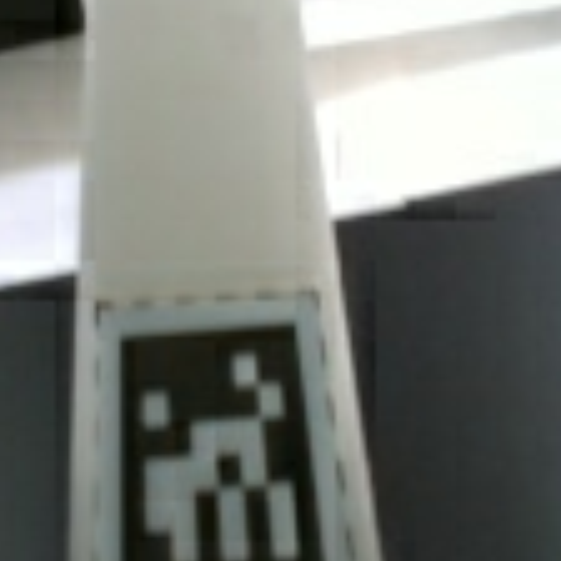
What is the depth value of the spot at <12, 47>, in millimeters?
207 mm

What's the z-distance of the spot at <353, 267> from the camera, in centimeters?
24.9 cm

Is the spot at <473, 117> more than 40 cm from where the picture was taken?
No

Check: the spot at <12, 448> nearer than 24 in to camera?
Yes

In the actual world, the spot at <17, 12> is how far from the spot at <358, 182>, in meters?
0.092 m

